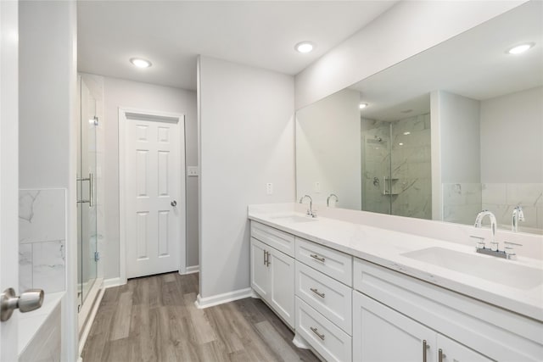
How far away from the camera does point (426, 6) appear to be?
59.9 inches

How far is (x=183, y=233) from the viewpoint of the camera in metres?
3.12

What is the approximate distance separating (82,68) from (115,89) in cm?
34

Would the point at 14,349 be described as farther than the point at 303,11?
No

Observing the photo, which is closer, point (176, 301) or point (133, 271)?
point (176, 301)

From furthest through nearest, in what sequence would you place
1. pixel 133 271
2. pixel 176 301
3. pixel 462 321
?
pixel 133 271, pixel 176 301, pixel 462 321

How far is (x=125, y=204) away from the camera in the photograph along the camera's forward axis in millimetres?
2887

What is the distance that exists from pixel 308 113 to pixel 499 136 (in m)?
1.62

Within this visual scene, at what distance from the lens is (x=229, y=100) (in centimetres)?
245

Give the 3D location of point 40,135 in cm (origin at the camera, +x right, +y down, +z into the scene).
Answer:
(-122, -24, 132)

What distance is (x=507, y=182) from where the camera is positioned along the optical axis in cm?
126

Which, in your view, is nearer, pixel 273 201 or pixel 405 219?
pixel 405 219

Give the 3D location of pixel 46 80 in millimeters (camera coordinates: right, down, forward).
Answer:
(-1192, -530, 1329)

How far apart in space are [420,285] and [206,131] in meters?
2.00

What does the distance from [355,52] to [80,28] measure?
7.04ft

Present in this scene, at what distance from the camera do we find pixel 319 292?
155cm

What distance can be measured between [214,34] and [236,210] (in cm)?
156

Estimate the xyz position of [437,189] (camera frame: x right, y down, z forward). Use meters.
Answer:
(1.03, 0.05, 1.56)

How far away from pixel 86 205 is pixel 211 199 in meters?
1.17

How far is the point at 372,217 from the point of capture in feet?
6.37

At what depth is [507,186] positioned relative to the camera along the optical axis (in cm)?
126

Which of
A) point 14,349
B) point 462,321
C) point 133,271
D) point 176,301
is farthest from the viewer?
point 133,271

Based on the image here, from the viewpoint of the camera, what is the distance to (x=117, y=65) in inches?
99.3
